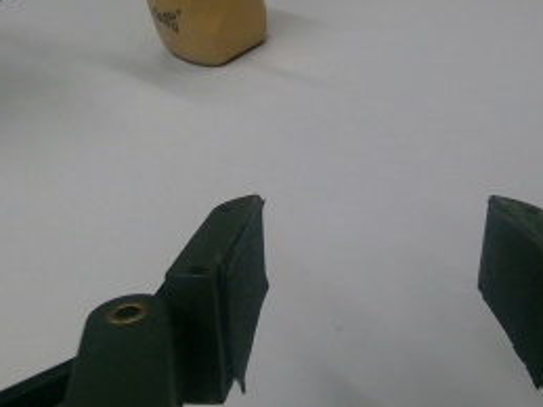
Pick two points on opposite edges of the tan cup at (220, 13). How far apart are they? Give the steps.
Actual size: about 7.5 cm
Edges: (151, 13), (265, 13)
Size in pixels = 265 - 151 = 114 px
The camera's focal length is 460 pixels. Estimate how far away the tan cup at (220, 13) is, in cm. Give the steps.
Depth = focal length * actual size / size in pixels = 460 * 7.5 / 114 = 30.3 cm
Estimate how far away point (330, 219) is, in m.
0.20
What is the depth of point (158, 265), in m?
0.19
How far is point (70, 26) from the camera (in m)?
0.40
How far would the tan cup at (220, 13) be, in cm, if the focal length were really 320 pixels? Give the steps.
Depth = focal length * actual size / size in pixels = 320 * 7.5 / 114 = 21.1 cm
